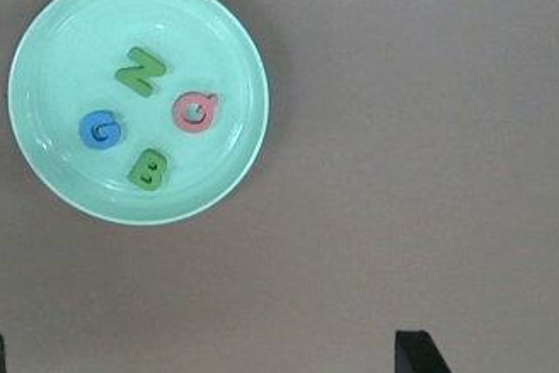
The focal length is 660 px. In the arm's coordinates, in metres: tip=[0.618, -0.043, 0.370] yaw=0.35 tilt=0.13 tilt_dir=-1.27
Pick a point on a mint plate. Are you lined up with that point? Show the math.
Mint plate: at (53, 60)
Going straight down, the gripper lands at: (228, 69)
Error right in the picture ≈ -0.136 m
Error up in the picture ≈ 0.008 m
Picture right, in the arm's axes = (cos(yaw), sin(yaw)) = (cos(0.35), sin(0.35)) = (0.939, 0.343)
Picture up, in the arm's axes = (-sin(yaw), cos(yaw)) = (-0.343, 0.939)
Move = error right × picture right + error up × picture up = -0.136 × (0.939, 0.343) + 0.008 × (-0.343, 0.939) = (-0.130, -0.039) m
Goal = tip + move = (0.618, -0.043) + (-0.130, -0.039) = (0.488, -0.082) m
Length of the move = √((-0.130)² + (-0.039)²) = 0.136 m
Lined up (within 0.02 m)? 0.136 ≥ 0.02, so no
